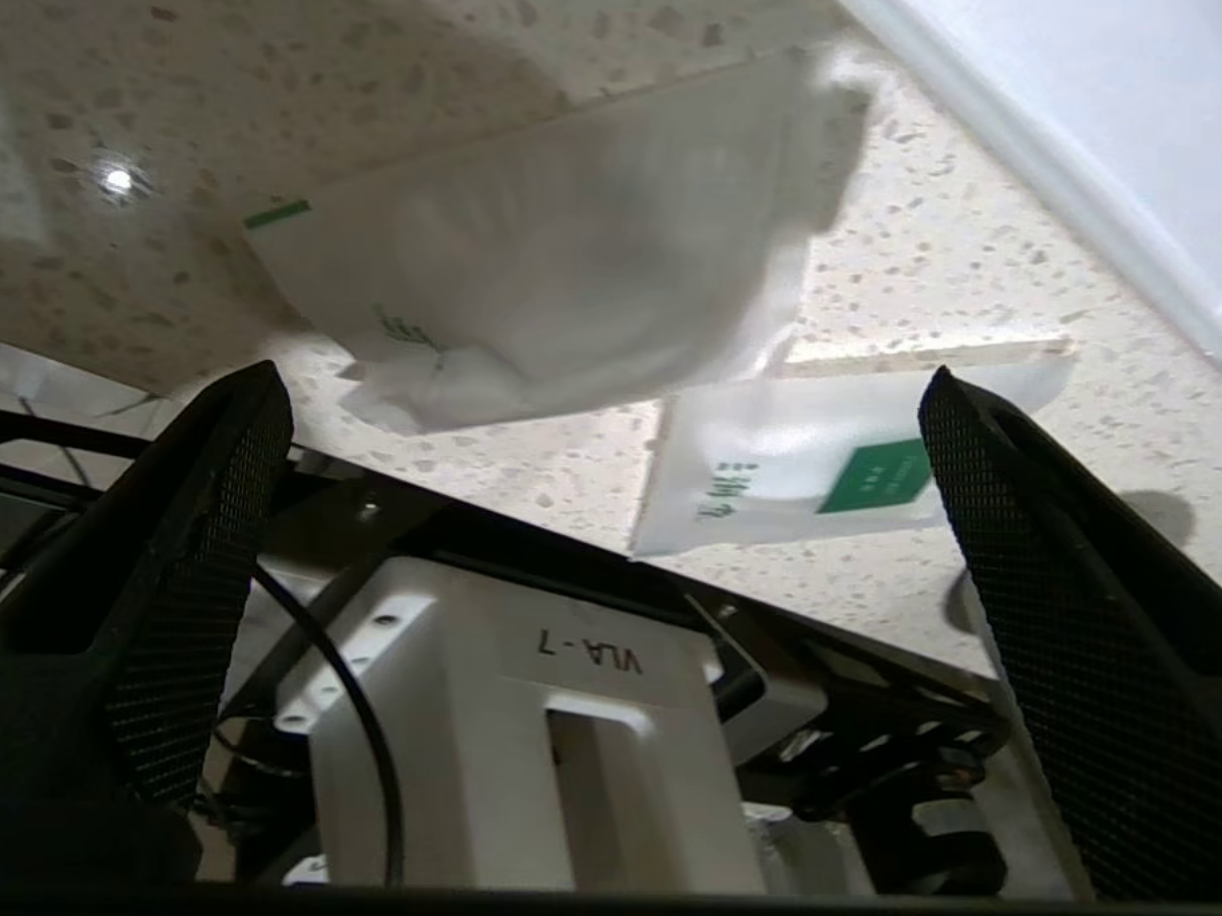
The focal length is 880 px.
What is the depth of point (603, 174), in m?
0.15
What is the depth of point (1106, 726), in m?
0.08
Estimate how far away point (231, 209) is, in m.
0.15
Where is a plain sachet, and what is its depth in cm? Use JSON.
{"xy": [563, 273], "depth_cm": 16.0}
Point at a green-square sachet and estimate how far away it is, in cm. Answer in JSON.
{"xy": [845, 476], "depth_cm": 21.1}
